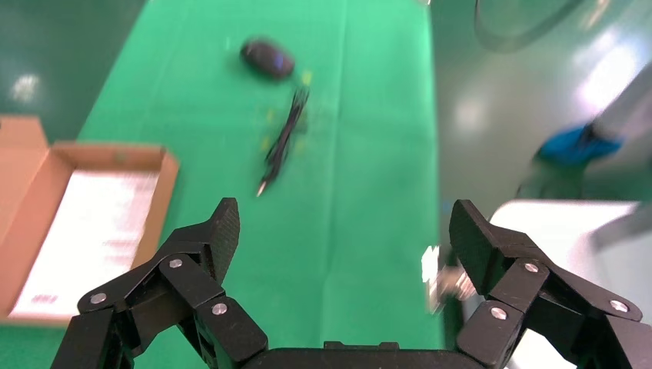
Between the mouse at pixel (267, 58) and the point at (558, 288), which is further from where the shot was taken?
the mouse at pixel (267, 58)
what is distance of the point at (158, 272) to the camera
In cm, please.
around 10.7 cm
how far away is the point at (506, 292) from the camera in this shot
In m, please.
around 0.094 m
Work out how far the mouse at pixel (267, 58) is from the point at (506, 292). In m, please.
around 0.547 m
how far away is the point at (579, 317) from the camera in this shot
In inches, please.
around 3.7 in
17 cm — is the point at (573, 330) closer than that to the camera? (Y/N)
Y
